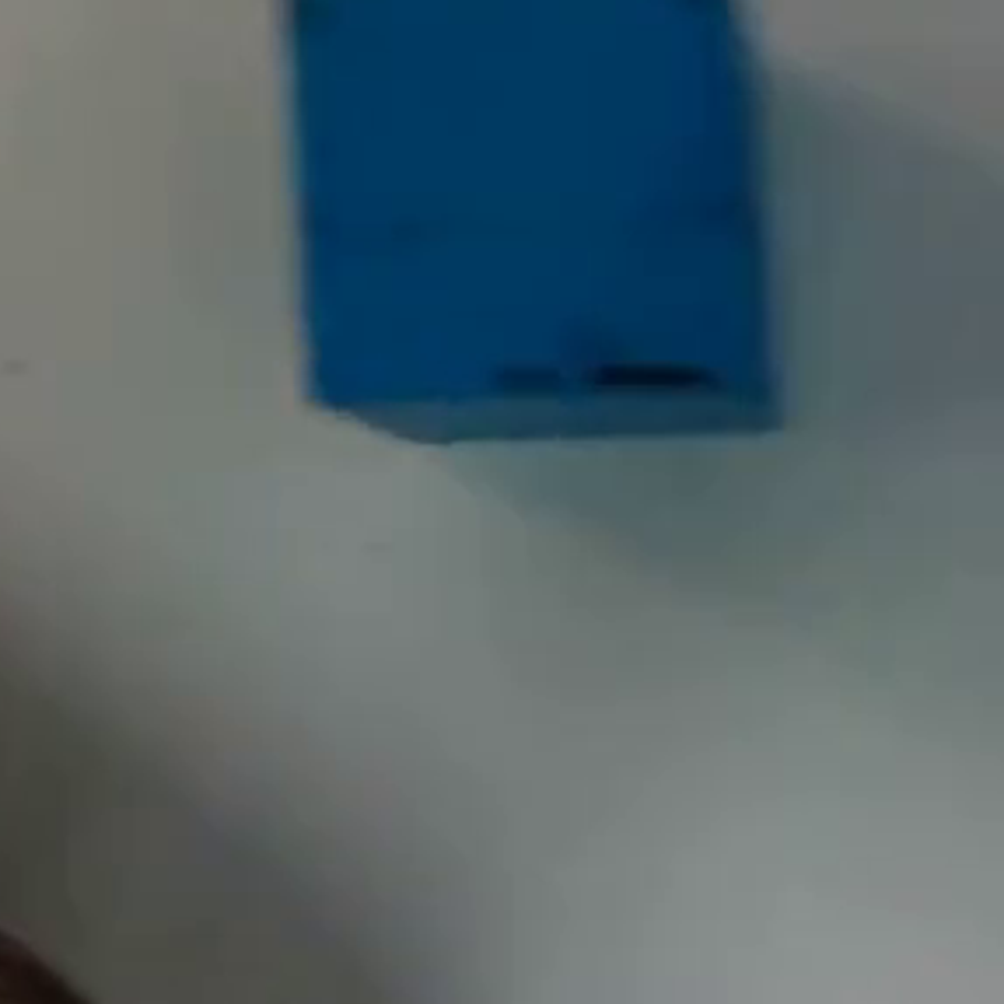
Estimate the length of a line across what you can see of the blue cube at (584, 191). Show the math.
Real span ≈ 5.0 cm
Edge pixels: (300, 212), (761, 179)
Apparent span = sqrt((761 - 300)^2 + (212 - 179)^2) = 462 px
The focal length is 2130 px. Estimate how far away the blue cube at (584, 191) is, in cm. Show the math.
Depth = focal length * real span / apparent span = 2130 * 5.0 / 462 = 23.1 cm
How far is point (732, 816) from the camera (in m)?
0.27
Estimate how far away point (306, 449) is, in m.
0.28
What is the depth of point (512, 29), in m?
0.23
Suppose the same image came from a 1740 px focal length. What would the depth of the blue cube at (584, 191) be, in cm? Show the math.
Depth = focal length * real span / apparent span = 1740 * 5.0 / 462 = 18.8 cm
